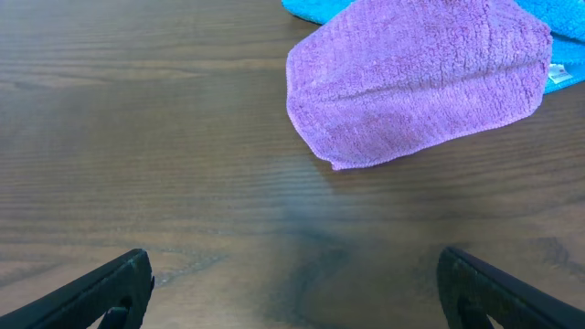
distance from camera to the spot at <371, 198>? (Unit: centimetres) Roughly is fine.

21 cm

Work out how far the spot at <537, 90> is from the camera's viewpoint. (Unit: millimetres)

223 mm

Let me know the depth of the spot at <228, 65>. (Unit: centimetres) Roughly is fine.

30 cm

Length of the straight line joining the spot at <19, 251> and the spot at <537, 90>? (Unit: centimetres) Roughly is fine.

40 cm

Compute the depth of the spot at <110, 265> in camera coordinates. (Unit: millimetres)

79 mm

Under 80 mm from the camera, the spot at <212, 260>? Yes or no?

No

